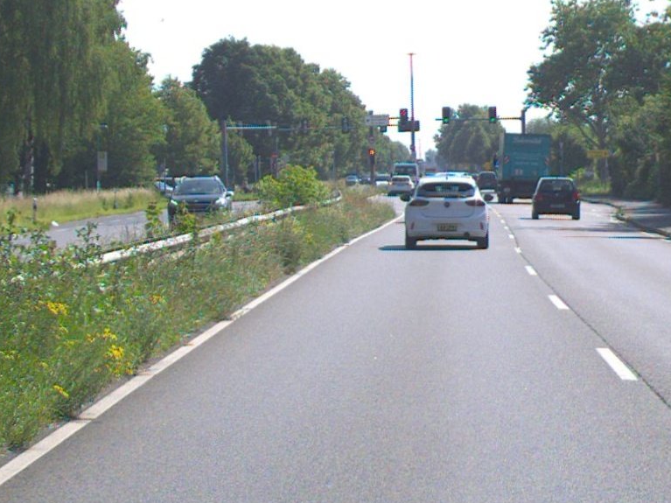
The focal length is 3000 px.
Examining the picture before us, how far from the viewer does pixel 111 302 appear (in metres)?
22.5

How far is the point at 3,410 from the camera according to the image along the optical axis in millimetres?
16237

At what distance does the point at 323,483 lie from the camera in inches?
601

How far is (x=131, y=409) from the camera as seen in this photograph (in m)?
19.6

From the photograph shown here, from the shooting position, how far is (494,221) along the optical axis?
59361mm

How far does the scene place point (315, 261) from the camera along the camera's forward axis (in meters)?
45.8

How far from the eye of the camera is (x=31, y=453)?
54.8 feet

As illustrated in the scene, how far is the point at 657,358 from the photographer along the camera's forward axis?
25.5 metres

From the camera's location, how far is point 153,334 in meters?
23.4
